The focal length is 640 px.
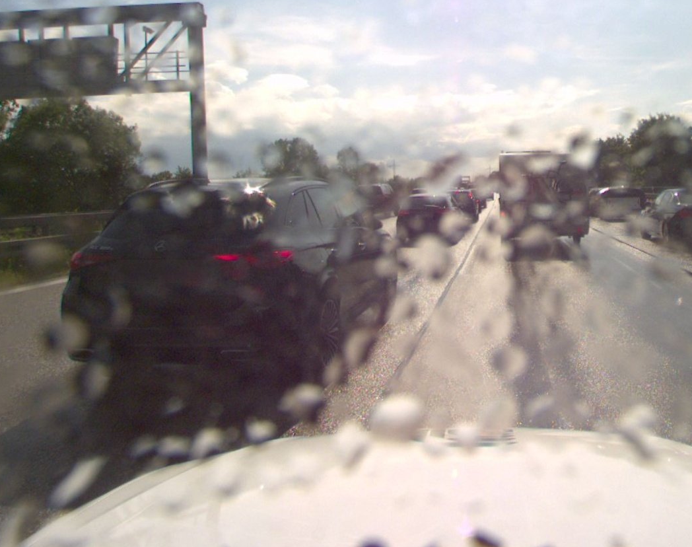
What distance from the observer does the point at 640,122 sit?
64138 mm

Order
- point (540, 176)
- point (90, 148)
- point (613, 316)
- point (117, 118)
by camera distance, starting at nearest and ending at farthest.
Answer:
point (613, 316)
point (540, 176)
point (90, 148)
point (117, 118)

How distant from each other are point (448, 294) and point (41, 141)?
47154mm

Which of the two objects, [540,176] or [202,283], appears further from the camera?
[540,176]

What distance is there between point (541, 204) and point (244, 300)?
11.1m

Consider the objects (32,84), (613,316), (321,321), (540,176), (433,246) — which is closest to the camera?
(321,321)

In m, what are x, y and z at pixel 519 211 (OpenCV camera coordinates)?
(4.19, -1.45, 14.65)

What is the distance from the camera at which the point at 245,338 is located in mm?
4238

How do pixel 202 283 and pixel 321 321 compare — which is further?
pixel 321 321

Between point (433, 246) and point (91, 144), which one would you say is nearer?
point (433, 246)

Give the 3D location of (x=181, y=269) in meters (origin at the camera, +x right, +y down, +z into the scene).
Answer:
(-1.03, -0.05, 4.49)

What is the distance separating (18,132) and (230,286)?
47.8 m

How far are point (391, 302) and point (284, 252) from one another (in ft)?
11.4

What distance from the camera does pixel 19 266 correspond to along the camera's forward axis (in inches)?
555

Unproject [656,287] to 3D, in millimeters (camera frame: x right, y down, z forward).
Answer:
(4553, 230, 8824)

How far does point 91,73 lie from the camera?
23880mm

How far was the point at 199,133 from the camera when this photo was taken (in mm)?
22374

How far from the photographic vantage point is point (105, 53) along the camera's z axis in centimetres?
2376

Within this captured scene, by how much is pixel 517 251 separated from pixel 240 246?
1150cm

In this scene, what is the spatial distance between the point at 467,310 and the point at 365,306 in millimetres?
1659

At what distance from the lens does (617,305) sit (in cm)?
770

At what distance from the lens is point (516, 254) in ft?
49.8

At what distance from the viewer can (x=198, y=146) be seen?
2248 centimetres
